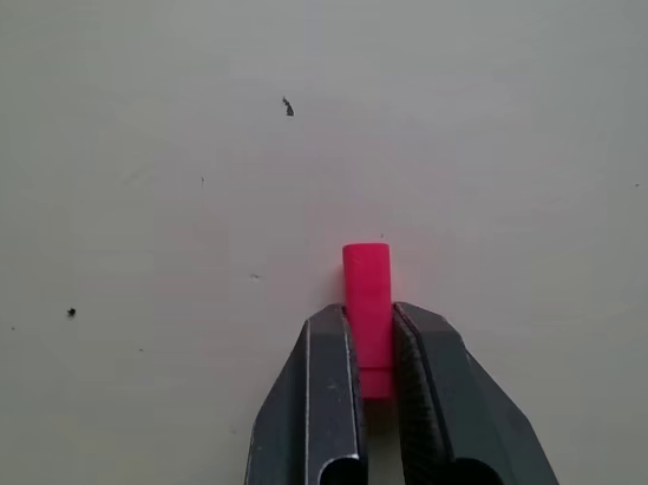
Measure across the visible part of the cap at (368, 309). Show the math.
Real size: about 3.2 cm
Edge pixels: (366, 243), (372, 398)
Size in the image = sqrt((372 - 366)^2 + (398 - 243)^2) = 155 px
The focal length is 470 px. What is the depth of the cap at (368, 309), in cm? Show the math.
Distance = focal length * real size / size in the image = 470 * 3.2 / 155 = 9.7 cm
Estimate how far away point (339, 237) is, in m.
0.119
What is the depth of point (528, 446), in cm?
6.4
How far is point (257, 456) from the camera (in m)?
0.063
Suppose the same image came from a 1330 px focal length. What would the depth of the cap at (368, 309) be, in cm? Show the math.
Distance = focal length * real size / size in the image = 1330 * 3.2 / 155 = 27.5 cm
